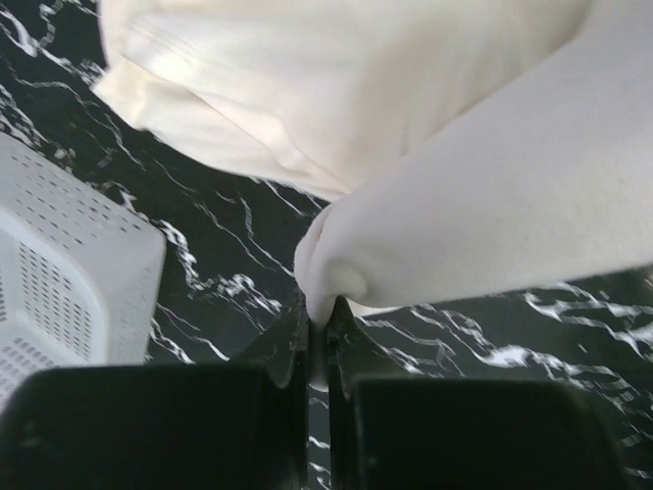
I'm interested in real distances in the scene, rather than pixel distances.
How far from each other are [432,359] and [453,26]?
0.216 m

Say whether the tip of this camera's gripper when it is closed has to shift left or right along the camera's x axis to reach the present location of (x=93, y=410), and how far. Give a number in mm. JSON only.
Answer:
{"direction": "left", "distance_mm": 17}

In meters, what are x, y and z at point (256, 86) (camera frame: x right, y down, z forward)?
(-0.038, -0.086, 0.209)

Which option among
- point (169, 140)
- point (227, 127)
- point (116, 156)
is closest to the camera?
point (227, 127)

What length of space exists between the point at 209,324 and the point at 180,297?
3.7 centimetres

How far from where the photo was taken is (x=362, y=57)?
0.598 feet

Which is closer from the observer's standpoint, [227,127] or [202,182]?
[227,127]

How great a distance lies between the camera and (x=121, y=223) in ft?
1.018

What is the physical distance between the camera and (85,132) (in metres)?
0.324

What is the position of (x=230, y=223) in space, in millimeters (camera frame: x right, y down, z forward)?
(-76, -20, 307)

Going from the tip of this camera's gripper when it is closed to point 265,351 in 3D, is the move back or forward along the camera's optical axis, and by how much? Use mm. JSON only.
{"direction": "back", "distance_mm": 61}

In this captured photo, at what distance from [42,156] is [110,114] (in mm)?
93

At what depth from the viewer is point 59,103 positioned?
1.052 feet

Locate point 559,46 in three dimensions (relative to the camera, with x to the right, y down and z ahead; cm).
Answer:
(8.3, -7.2, 14.1)

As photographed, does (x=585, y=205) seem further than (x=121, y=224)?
No

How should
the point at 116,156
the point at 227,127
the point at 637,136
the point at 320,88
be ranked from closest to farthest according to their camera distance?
the point at 637,136 < the point at 320,88 < the point at 227,127 < the point at 116,156

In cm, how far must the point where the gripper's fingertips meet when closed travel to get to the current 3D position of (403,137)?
9.0

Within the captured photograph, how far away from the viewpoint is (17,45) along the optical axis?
0.311 m

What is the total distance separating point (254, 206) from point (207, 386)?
0.855 ft

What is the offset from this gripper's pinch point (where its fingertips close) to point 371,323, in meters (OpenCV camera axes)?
(0.035, 0.036, 0.148)

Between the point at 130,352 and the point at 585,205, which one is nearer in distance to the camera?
the point at 585,205

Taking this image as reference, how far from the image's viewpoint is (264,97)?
212 mm

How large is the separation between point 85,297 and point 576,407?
0.262 meters

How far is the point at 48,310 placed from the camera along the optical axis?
461mm

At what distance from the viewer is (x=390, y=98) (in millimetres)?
185

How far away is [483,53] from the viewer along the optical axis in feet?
0.526

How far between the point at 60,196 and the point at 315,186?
0.206m
